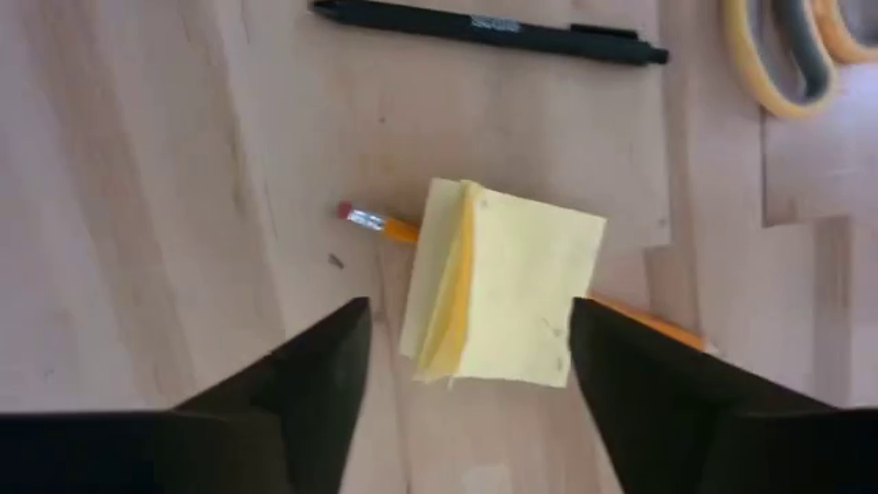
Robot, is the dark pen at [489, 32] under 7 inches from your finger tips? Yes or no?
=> yes
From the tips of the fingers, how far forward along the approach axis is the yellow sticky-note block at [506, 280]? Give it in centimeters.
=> ~6.4 centimeters
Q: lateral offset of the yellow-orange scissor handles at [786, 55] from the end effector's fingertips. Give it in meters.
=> right: 0.139 meters
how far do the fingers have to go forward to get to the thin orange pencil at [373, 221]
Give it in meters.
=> ~0.082 meters
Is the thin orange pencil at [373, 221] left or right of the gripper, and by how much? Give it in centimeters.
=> left: 3.7 centimeters
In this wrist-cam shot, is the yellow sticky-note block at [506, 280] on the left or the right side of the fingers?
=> right
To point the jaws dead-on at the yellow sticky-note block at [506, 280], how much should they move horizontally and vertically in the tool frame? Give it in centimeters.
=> right: 1.7 centimeters / down: 2.0 centimeters
